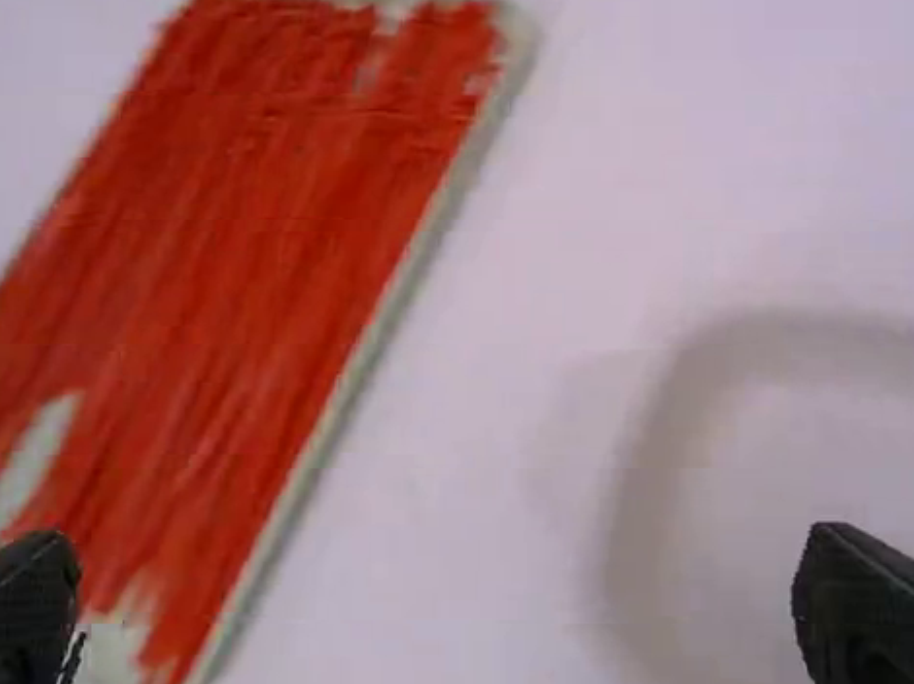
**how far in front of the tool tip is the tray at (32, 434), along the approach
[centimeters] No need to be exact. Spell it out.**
Twenty-five centimetres

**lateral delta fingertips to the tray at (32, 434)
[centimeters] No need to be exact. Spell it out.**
Twenty-one centimetres to the left

